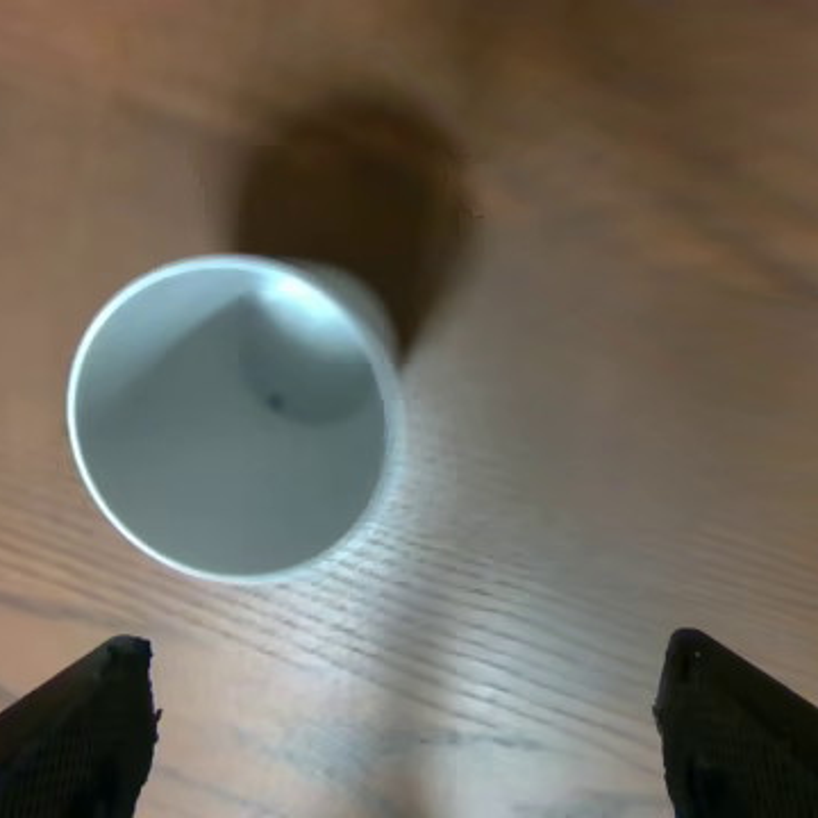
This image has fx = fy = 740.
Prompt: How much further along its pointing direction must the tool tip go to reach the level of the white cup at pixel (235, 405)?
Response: 150 mm

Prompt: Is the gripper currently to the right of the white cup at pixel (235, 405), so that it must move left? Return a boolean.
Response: True

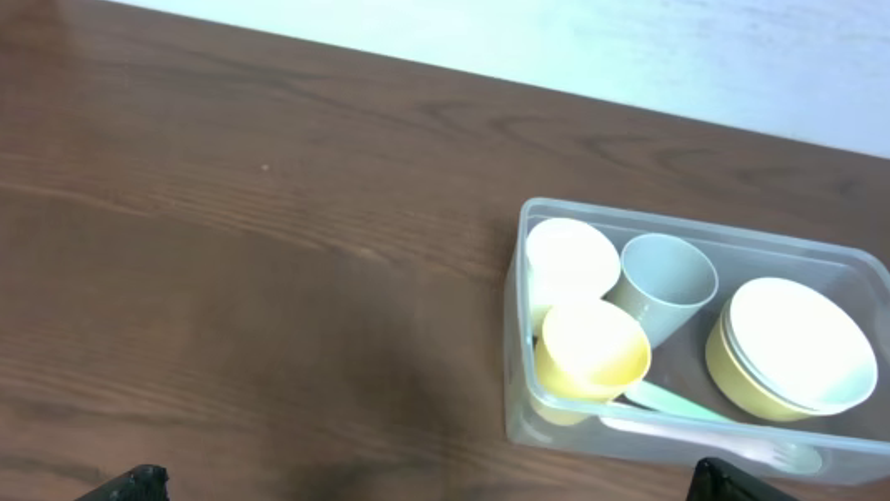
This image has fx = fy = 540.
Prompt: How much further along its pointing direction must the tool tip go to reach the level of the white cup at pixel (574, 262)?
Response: 323 mm

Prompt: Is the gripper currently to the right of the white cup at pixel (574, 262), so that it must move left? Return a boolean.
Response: False

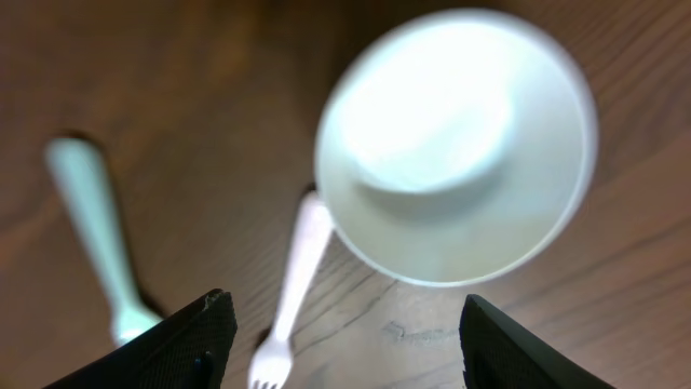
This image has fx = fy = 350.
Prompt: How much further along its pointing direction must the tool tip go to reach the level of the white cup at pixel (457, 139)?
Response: 118 mm

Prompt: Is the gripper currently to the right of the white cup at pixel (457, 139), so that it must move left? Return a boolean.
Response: False

